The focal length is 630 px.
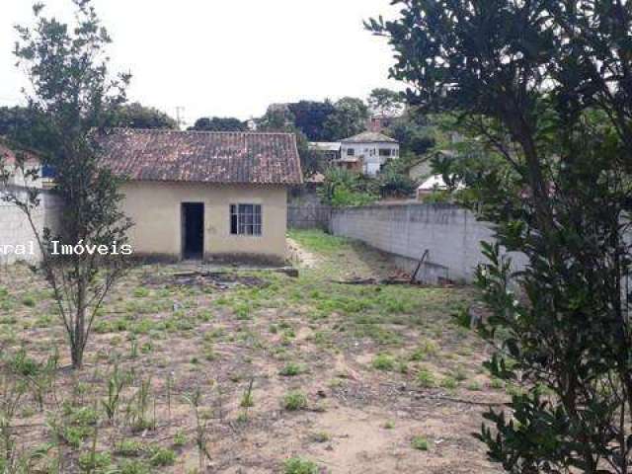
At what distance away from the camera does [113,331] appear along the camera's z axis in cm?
828

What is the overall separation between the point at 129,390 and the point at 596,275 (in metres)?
4.60

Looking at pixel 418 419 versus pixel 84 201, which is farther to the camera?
pixel 84 201

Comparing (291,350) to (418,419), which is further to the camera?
(291,350)

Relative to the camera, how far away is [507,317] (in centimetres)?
205

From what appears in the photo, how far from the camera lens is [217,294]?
11.8 meters

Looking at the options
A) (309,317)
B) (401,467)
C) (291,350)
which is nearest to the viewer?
(401,467)

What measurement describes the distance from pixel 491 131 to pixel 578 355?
93 cm

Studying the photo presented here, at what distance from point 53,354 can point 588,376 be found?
243 inches

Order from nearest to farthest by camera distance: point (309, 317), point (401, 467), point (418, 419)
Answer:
point (401, 467), point (418, 419), point (309, 317)

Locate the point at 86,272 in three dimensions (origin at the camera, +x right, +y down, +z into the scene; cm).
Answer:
(-239, 36, 655)

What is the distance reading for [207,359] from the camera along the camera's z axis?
6.82 metres

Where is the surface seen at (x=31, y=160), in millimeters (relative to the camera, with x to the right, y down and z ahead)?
(-3225, -866, 7125)

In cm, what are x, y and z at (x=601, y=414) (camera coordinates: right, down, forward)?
(87, 54, 191)

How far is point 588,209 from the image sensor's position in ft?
6.67

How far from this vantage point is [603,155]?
6.53 feet

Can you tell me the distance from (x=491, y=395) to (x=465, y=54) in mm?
4286

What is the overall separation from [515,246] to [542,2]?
0.83 m

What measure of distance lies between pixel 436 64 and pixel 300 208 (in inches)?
1197

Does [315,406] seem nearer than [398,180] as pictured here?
Yes

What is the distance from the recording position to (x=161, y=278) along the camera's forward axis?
13.6 m

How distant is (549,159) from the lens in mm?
2260

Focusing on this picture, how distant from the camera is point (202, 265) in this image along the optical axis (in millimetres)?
16938
